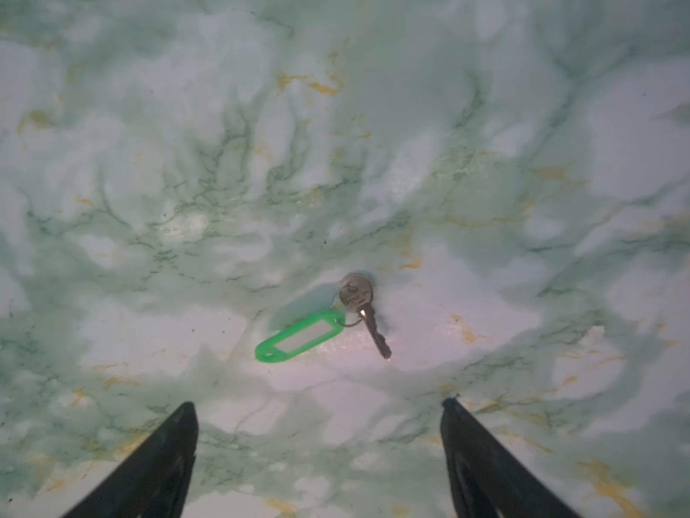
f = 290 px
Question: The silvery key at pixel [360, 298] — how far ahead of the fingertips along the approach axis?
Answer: 5.2 centimeters

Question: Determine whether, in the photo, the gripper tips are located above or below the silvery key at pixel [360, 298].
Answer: below

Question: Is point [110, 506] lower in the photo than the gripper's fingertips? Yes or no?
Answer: yes

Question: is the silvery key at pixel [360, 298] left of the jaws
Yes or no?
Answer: no

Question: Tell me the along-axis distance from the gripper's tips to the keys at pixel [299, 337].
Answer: 5.2 centimeters

